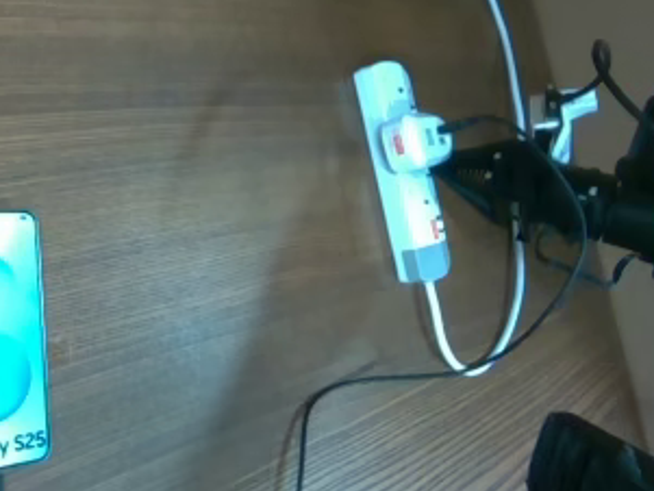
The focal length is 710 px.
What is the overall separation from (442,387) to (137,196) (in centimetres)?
36.1

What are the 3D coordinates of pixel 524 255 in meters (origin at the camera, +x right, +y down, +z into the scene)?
(0.213, 0.009, 0.834)

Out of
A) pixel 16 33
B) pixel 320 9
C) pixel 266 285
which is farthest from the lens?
pixel 320 9

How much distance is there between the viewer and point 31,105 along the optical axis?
1.363ft

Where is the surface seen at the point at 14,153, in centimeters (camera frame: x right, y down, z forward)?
(-19.1, -5.6, 40.3)

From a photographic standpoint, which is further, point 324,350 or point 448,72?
point 448,72

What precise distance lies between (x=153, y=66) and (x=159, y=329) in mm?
187

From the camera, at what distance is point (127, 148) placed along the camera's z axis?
465mm

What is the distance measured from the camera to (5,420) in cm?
37.4

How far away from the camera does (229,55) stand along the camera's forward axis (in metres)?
0.547

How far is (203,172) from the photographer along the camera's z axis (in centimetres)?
51.1

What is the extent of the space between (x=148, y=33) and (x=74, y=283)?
193mm

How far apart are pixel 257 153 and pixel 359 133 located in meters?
0.131

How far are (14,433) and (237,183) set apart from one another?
0.244m

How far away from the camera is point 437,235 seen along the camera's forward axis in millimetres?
673

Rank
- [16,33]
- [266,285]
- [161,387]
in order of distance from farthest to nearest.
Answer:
[266,285] > [161,387] > [16,33]

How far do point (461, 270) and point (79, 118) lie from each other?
0.431 meters

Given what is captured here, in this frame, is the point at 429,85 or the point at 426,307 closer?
the point at 426,307

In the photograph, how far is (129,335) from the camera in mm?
448

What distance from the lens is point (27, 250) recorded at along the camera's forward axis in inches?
15.51

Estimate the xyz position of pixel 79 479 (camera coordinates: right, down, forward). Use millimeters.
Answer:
(-148, 140, 411)

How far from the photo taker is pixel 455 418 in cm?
69.7
